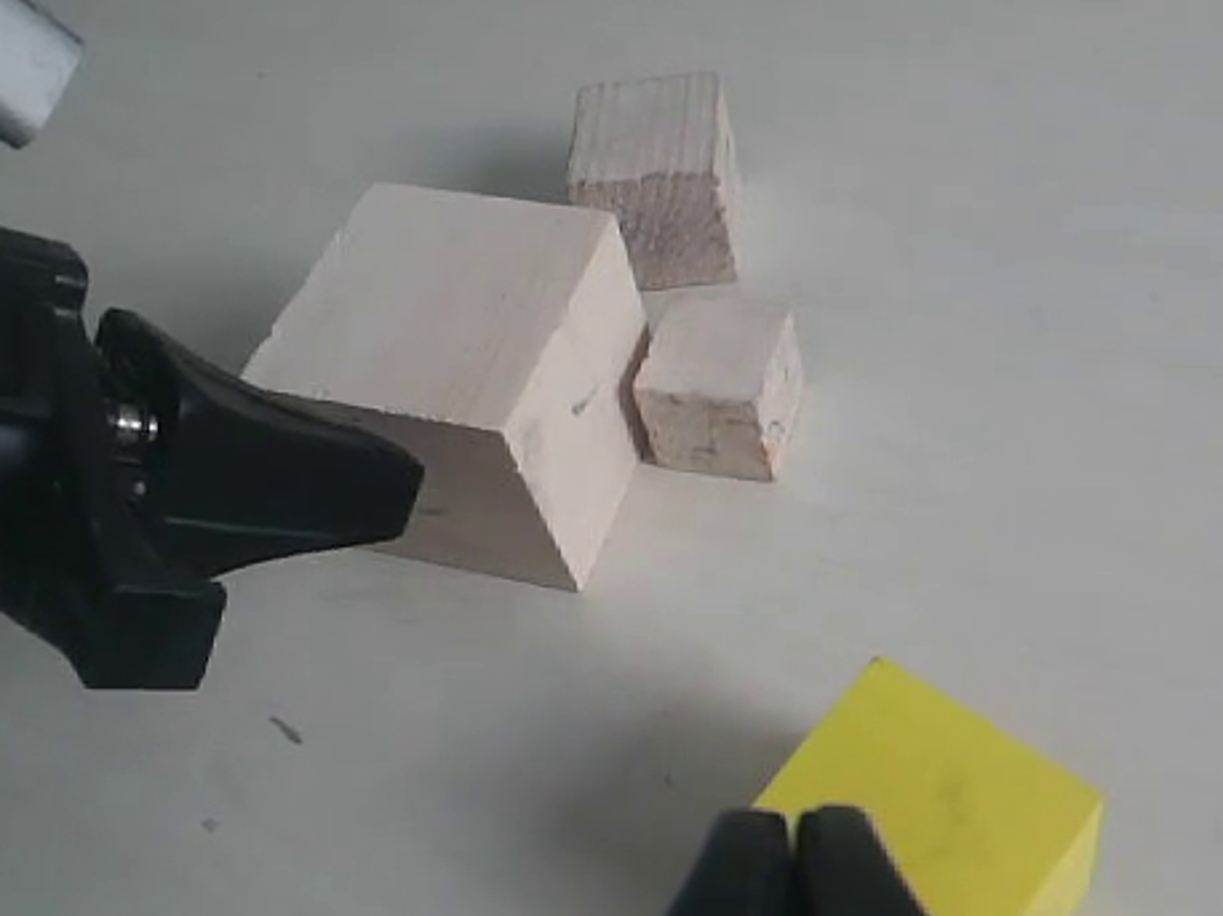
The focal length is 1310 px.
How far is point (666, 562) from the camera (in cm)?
39.9
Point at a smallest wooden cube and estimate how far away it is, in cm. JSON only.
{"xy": [716, 383], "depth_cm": 38.2}
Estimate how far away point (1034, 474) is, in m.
0.396
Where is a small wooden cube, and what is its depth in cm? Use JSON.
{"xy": [652, 172], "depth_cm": 41.9}
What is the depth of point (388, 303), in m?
0.361
